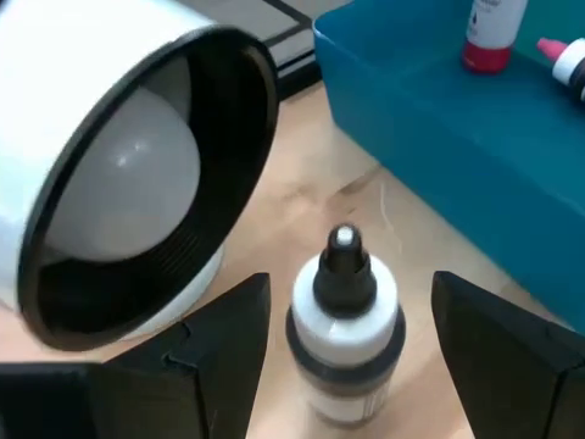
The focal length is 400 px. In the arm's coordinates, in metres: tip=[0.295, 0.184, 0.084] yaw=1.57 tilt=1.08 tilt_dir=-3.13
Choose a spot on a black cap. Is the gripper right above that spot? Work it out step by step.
Black cap: at (344, 282)
Where the gripper would land: (354, 293)
Error right in the image ≈ -0.004 m
Error up in the image ≈ -0.014 m, ignoring height (the point only appears above the landing spot because of the viewpoint)
Image right, in the arm's axes = (cos(yaw), sin(yaw)) = (cos(1.57), sin(1.57)) = (0.001, 1.000)
Image up, in the arm's axes = (-sin(yaw), cos(yaw)) = (-1.000, 0.001)
Move = error right × image right + error up × image up = -0.004 × (0.001, 1.000) + (-0.014) × (-1.000, 0.001) = (0.014, -0.004) m
New position = tip + move = (0.295, 0.184) + (0.014, -0.004) = (0.309, 0.180) m
Length of the move = √(0.014² + (-0.004)²) = 0.015 m
Lined up (within 0.02 m)? 0.015 < 0.02, so yes
